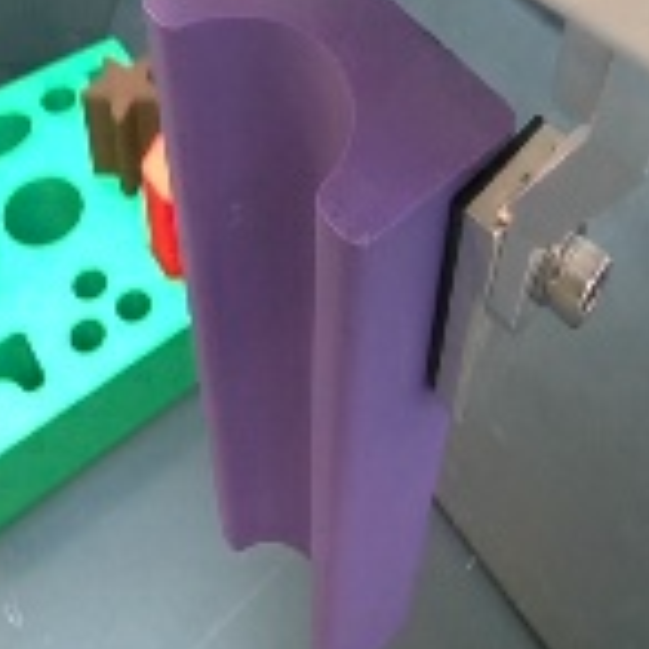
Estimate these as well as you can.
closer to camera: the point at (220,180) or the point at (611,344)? point at (220,180)
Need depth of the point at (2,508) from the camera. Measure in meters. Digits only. 0.396
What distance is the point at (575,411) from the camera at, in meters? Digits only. 0.386
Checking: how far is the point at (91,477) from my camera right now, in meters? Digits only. 0.424
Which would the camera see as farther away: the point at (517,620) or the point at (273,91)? point at (517,620)
